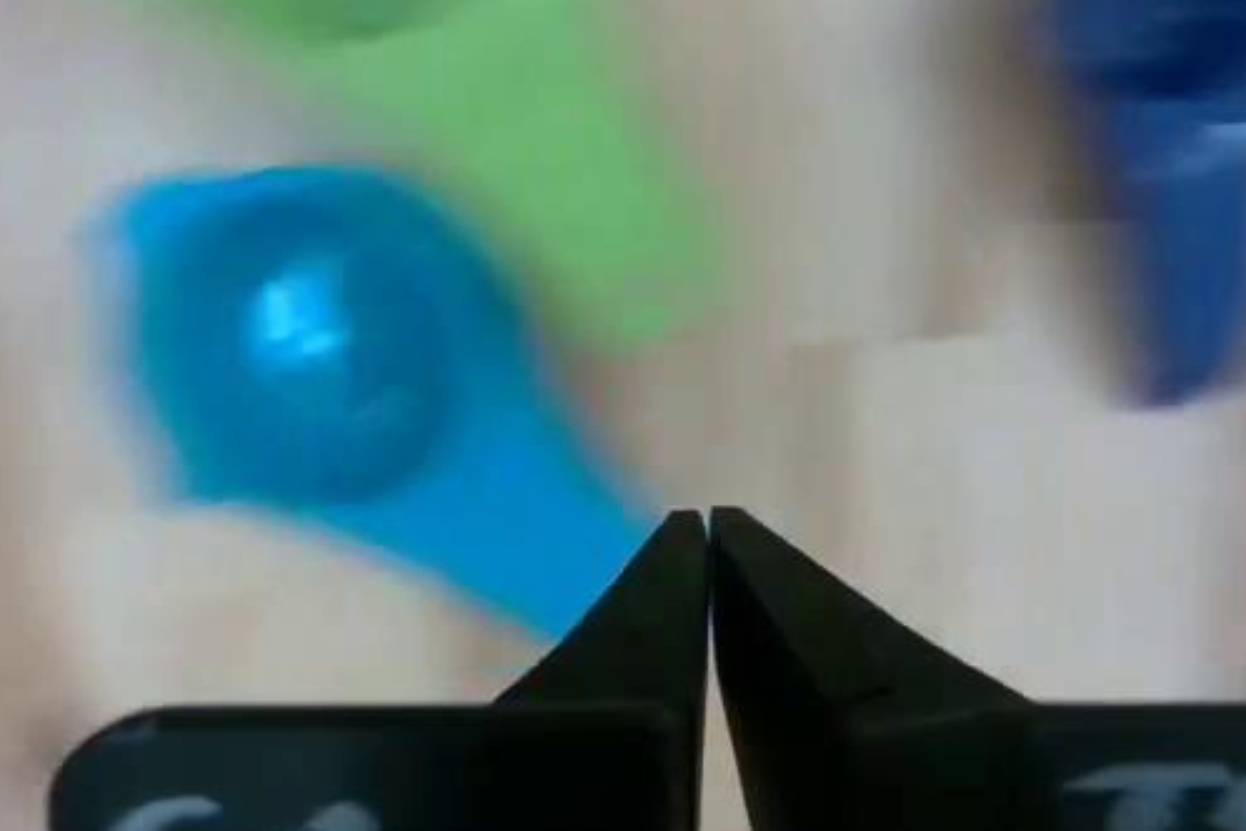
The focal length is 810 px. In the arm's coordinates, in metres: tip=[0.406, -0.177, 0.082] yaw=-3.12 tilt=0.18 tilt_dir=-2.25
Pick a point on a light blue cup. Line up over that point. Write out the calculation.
Light blue cup: pixel (301, 349)
Where the gripper would land: (632, 410)
Error right in the image: about -0.073 m
Error up in the image: about 0.018 m
Image right, in the arm's axes = (cos(yaw), sin(yaw)) = (cos(-3.12), sin(-3.12)) = (-1.000, -0.022)
Image up, in the arm's axes = (-sin(yaw), cos(yaw)) = (0.022, -1.000)
Move = error right * image right + error up * image up = -0.073 * (-1.000, -0.022) + 0.018 * (0.022, -1.000) = (0.073, -0.016) m
New position = tip + move = (0.406, -0.177) + (0.073, -0.016) = (0.479, -0.193) m
Length of the move = sqrt(0.073^2 + (-0.016)^2) = 0.075 m
Lined up already (within 0.02 m)? 0.075 >= 0.02, so no
